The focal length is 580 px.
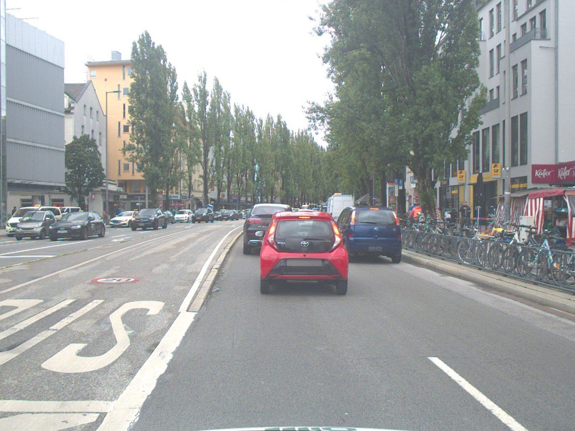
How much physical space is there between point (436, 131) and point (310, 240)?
80.4ft

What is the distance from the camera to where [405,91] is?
116ft

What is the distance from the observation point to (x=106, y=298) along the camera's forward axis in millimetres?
9654

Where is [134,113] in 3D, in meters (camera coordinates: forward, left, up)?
(79.54, 20.99, 13.43)

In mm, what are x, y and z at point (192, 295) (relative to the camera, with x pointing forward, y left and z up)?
(10090, 1655, -1324)

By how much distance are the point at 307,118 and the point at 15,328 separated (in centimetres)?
3339

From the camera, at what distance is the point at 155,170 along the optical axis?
79.5 metres

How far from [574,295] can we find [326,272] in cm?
425

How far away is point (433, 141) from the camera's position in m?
34.6

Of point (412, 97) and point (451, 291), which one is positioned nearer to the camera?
point (451, 291)

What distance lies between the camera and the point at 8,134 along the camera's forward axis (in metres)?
58.5

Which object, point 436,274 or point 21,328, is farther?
point 436,274

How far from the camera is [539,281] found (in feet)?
37.6

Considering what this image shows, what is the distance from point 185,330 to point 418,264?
37.3 ft

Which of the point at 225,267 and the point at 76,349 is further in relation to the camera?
the point at 225,267

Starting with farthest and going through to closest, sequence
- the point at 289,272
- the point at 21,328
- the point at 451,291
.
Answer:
1. the point at 451,291
2. the point at 289,272
3. the point at 21,328

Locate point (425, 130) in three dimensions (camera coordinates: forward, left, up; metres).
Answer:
(35.63, -8.44, 4.97)

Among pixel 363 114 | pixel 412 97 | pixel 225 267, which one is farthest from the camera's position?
pixel 363 114

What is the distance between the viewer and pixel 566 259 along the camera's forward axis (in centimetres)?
1063

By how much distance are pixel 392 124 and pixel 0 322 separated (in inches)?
1380

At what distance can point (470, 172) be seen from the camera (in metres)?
52.6

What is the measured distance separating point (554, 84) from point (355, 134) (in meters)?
14.2

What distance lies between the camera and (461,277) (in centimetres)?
1367
